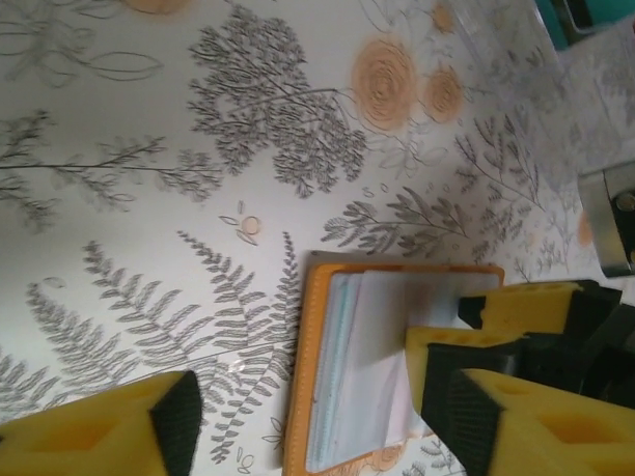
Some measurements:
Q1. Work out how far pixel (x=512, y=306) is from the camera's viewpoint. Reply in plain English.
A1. 216 mm or so.

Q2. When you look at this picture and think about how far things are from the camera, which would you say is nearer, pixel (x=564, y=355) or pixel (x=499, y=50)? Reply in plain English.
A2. Pretty sure it's pixel (x=564, y=355).

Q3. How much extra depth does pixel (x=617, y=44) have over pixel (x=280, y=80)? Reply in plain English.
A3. Depth difference is 73 mm.

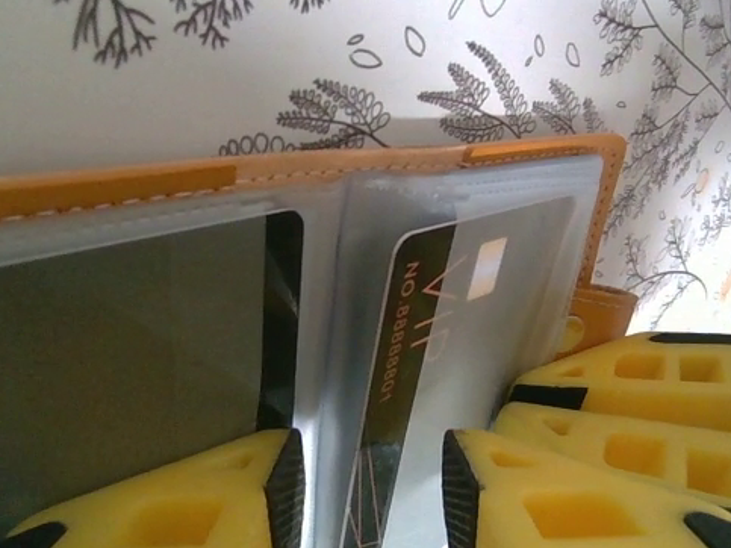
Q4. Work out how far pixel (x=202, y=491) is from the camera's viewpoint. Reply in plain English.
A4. 71 mm or so.

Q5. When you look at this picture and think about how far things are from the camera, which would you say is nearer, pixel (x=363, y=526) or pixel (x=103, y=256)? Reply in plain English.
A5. Pretty sure it's pixel (x=103, y=256).

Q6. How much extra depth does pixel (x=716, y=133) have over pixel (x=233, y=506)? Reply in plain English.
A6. Depth difference is 126 mm.

